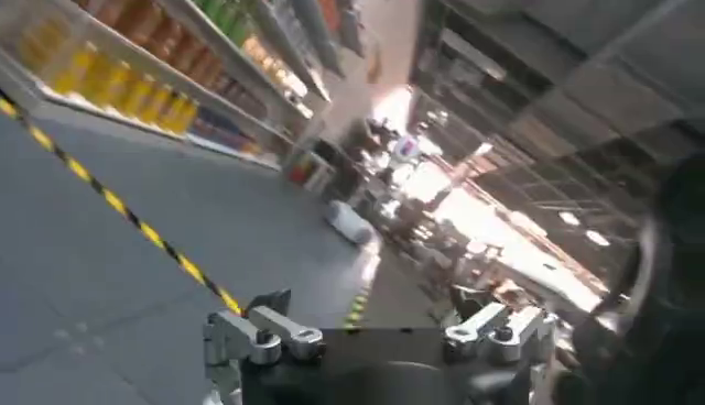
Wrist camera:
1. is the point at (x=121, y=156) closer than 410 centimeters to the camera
Yep.
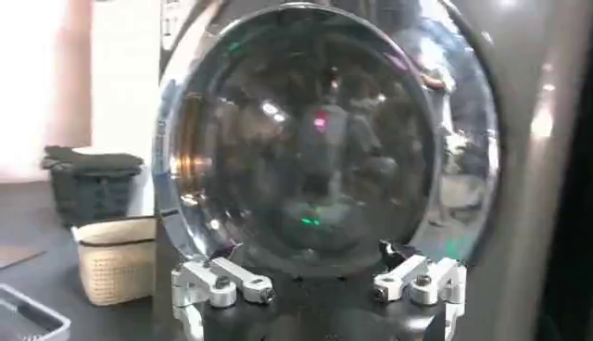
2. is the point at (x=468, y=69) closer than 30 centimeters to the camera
Nope.
